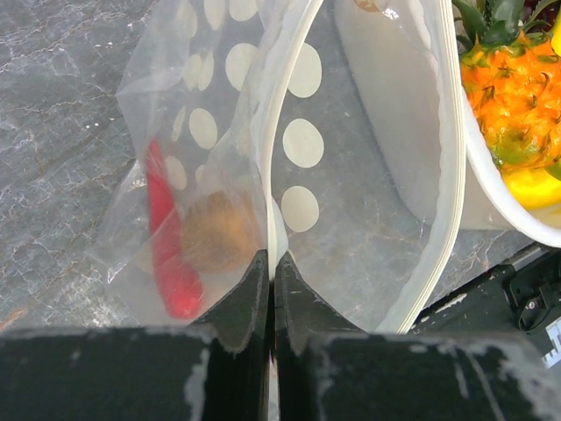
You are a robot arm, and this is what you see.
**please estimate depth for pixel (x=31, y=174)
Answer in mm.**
307 millimetres

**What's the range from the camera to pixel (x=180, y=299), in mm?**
299 millimetres

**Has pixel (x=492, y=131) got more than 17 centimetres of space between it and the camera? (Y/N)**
Y

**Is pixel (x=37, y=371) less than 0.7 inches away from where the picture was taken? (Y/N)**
N

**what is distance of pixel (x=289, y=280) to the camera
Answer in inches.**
4.3 inches

